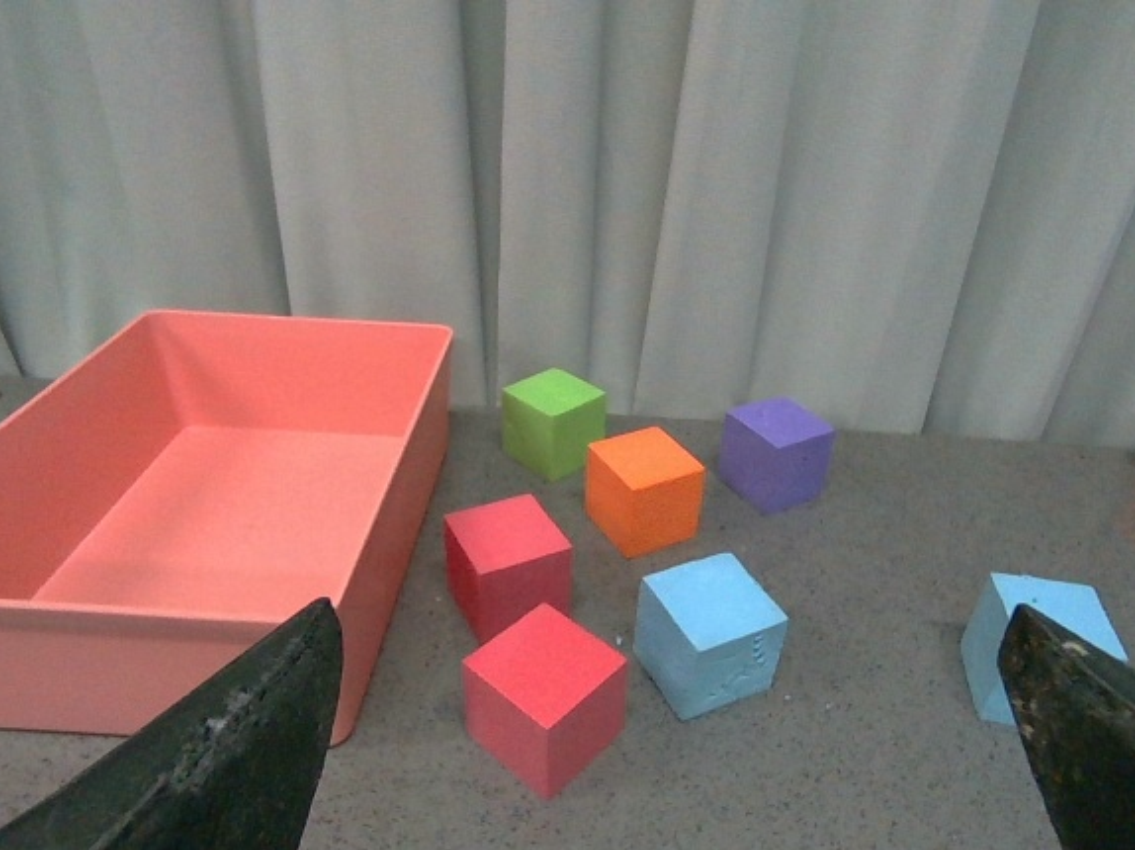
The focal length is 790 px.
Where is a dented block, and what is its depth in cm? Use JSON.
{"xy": [546, 686], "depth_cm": 37.6}
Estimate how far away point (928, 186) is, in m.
0.592
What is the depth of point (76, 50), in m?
0.592
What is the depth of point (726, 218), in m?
0.615
